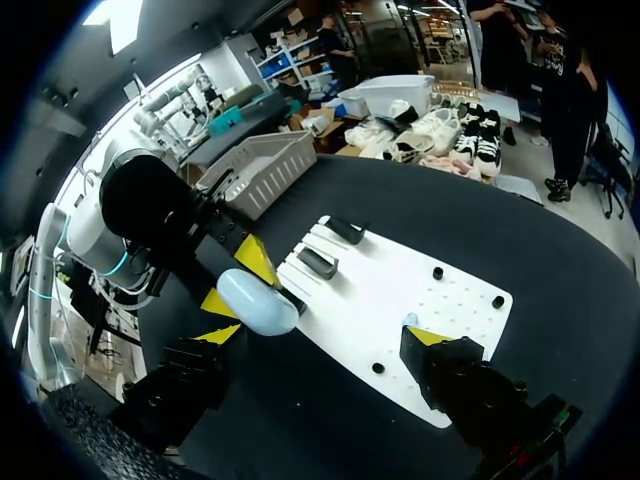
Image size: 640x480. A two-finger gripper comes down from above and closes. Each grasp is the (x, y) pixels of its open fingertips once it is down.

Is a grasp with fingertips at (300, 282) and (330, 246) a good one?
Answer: Yes

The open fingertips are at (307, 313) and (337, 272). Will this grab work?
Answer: No

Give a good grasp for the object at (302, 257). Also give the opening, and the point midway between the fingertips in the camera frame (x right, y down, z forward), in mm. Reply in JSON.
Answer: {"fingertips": [[311, 281], [331, 256]], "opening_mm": 42, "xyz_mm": [-4, 23, 274]}

